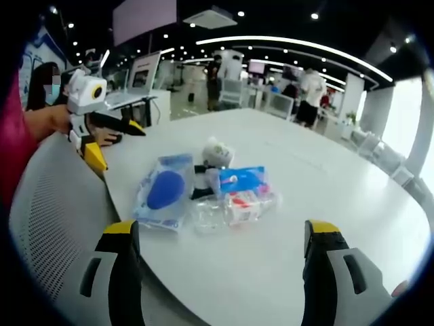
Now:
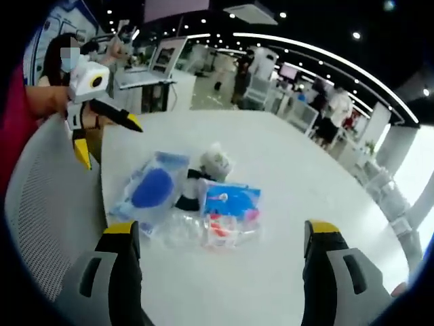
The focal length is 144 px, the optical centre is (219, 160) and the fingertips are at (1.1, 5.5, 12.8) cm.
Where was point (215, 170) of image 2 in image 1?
[217, 161]
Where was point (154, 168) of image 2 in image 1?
[161, 172]
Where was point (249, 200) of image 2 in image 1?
[255, 177]
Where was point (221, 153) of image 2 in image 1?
[219, 144]
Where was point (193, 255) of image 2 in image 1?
[221, 237]
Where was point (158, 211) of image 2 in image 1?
[177, 206]
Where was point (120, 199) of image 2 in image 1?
[136, 205]
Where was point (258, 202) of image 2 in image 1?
[264, 177]
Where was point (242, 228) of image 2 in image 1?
[261, 199]
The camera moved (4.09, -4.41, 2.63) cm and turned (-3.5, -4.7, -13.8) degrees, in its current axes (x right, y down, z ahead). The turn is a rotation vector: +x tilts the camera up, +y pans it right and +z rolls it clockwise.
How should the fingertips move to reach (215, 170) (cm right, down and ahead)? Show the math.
Same point in image 1: (217, 161)
Lens distortion: small
With the camera's turn undone = (217, 161) rotated by (3.5, 4.7, 13.8) degrees = (230, 153)
Disparity in y = 153 - 170 = -17 px
Pixels from centre = 153 - 160 = -7 px
Depth = (focal length · move down - pixels from centre · move ahead) / disparity = (144 · (-4.41) - (-7) · 2.63) / (-17) = (-635.04 - (-18.41)) / (-17) = -616.63 / (-17) = 36.3 cm
Right of the camera ≈ -1.1 cm
Down from the camera ≈ 2.7 cm
From the fingertips = (right, down, depth) - fingertips = (-1.1, 2.7, 36.3) - (1.1, 5.5, 12.8) = (-2.2, -2.8, 23.5) cm
Is that point where the fingertips would close? no
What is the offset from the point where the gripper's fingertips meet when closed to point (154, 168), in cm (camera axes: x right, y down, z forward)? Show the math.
Same point in image 1: (161, 172)
Lens distortion: too large to triangulate
Estimated depth ≈ 32.7 cm
Right of the camera ≈ -15.9 cm
Down from the camera ≈ 2.1 cm
From the fingertips = (right, down, depth) - fingertips = (-15.9, 2.1, 32.7) - (1.1, 5.5, 12.8) = (-17.0, -3.4, 19.9) cm
Is that point where the fingertips would close? no
